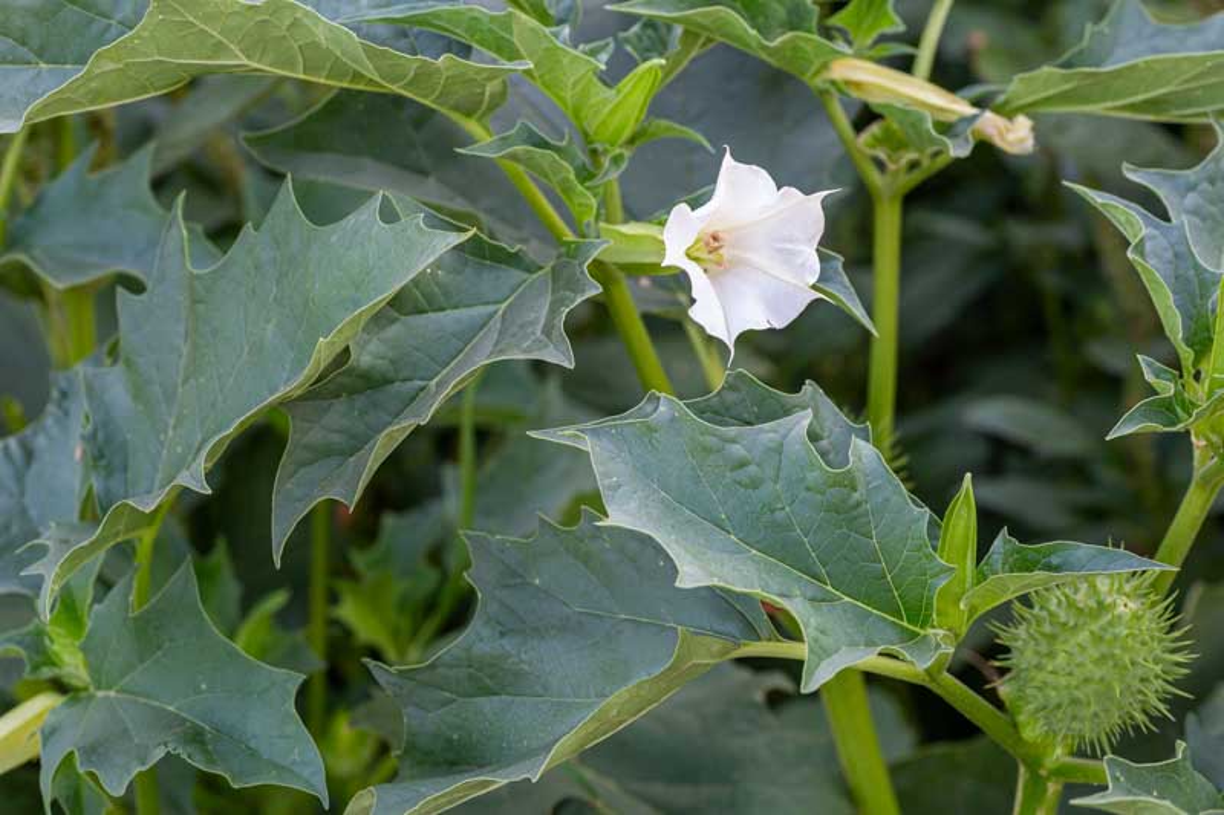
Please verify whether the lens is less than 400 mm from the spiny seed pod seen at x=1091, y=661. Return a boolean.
False
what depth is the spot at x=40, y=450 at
644 mm
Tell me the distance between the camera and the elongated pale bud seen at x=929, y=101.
632 mm
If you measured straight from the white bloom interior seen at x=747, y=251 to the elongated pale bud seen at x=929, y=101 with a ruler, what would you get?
88 mm
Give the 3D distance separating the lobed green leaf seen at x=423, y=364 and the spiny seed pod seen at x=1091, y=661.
177 mm
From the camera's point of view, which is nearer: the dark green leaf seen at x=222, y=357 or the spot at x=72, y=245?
The dark green leaf seen at x=222, y=357
